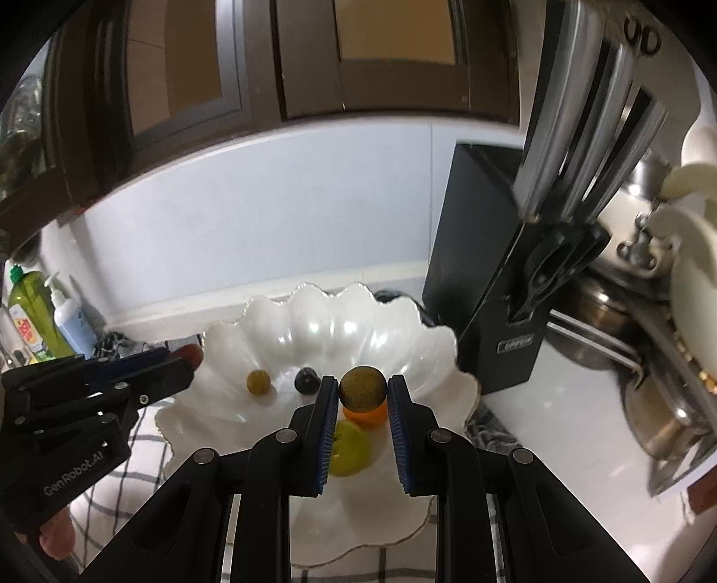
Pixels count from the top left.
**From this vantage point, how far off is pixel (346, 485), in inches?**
7.9 inches

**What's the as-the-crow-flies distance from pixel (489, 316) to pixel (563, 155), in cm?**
14.3 centimeters

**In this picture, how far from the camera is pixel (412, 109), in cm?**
30.4 centimeters

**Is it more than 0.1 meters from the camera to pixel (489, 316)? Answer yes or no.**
yes

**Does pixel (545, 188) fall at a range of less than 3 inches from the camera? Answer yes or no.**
no

